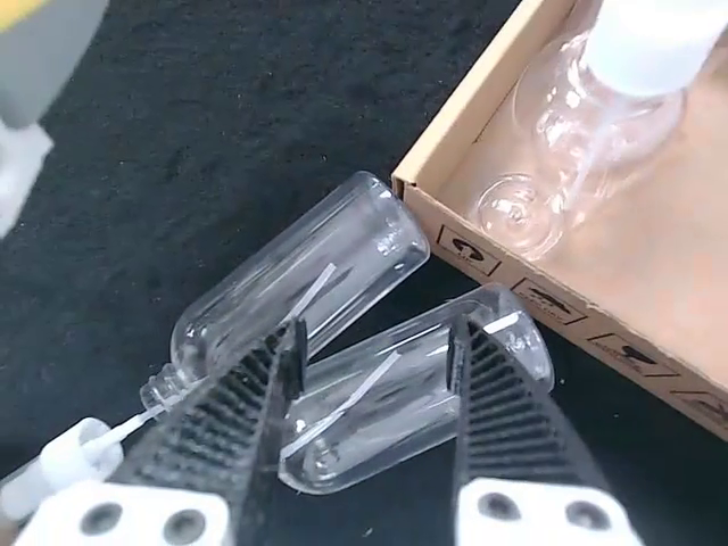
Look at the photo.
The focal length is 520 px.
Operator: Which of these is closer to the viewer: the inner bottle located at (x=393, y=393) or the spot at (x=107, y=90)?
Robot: the inner bottle located at (x=393, y=393)
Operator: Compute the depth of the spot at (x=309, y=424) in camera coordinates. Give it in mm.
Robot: 188 millimeters
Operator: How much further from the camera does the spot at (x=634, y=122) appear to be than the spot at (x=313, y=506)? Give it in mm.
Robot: 33 millimeters
